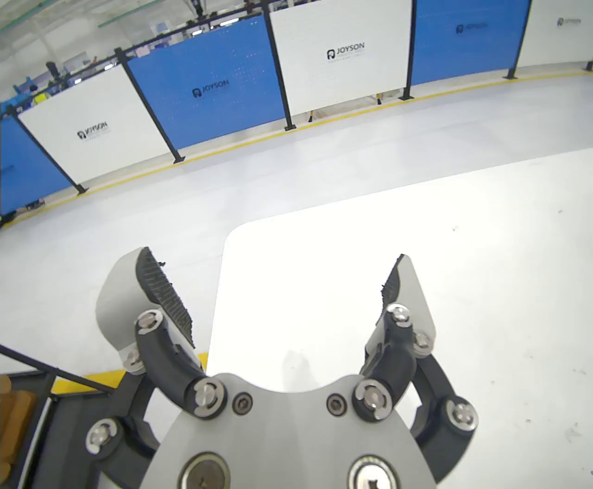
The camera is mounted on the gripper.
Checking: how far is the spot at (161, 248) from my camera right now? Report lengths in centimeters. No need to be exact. 161 cm
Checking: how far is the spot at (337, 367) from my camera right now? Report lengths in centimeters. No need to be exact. 25 cm
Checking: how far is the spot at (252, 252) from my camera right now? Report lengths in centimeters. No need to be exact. 40 cm
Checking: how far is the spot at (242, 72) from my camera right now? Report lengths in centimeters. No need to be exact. 213 cm
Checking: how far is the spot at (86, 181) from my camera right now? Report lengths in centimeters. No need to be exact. 261 cm
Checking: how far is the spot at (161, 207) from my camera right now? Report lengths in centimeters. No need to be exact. 200 cm
